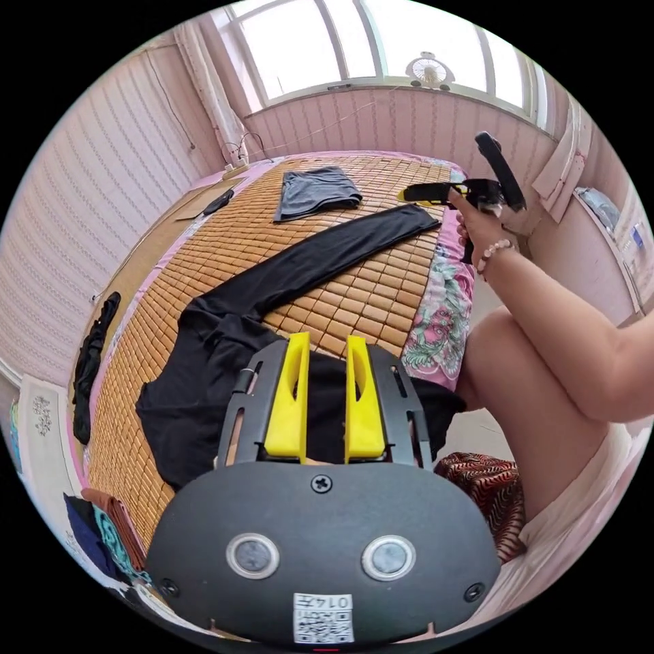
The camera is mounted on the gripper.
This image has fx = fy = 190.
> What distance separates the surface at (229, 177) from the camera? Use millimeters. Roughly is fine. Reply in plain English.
1001 mm or so.
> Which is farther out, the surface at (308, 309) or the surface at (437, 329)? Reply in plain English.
The surface at (308, 309), by depth.
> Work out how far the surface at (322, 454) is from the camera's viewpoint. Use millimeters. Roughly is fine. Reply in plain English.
Its depth is about 257 mm.
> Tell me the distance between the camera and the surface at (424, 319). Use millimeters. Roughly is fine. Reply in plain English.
The surface at (424, 319) sits about 328 mm away.
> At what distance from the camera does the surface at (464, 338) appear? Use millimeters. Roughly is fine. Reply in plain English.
329 mm or so.
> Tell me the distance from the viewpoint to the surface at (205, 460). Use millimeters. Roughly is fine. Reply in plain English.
265 mm or so.
